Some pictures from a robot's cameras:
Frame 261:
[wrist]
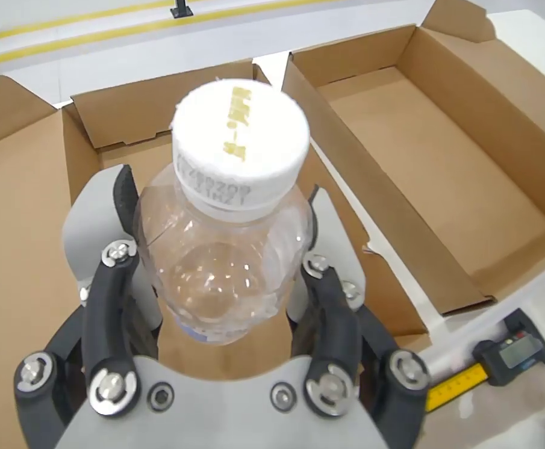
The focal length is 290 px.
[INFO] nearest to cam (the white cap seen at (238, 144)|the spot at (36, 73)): The white cap seen at (238, 144)
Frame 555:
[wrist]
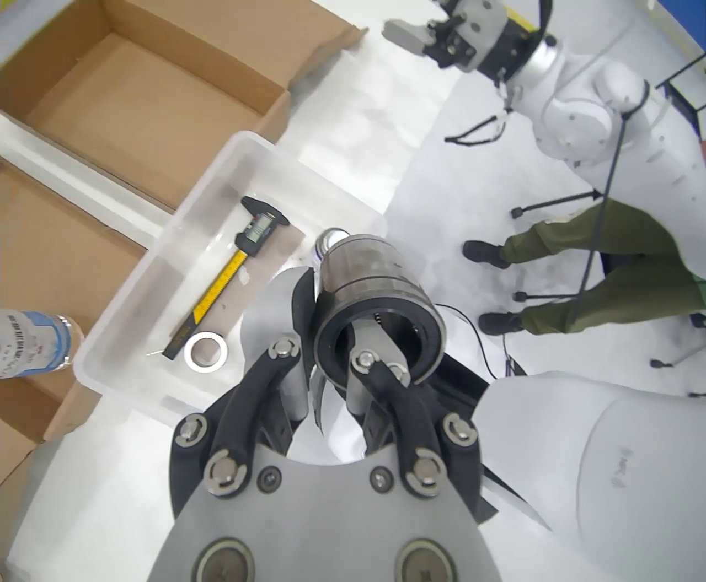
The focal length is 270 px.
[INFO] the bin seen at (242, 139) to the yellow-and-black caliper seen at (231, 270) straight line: 6.1 inches
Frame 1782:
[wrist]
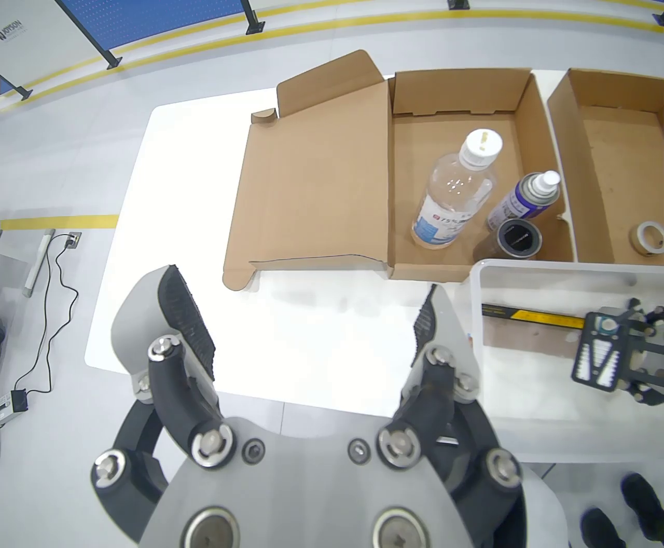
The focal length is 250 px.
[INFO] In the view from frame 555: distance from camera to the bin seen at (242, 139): 11.1 inches
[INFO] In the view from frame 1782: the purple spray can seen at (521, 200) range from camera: 11.0 inches
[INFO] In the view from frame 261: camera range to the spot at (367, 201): 12.8 inches
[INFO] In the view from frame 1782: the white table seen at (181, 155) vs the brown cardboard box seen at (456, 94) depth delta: 5.3 inches
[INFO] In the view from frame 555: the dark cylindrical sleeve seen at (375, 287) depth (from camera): 4.3 inches
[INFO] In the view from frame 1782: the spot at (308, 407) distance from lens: 40.5 inches
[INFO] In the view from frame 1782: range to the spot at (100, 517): 42.2 inches
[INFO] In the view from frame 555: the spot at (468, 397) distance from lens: 31.6 inches
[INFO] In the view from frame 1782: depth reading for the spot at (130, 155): 66.1 inches
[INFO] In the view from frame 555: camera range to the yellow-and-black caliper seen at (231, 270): 13.5 inches
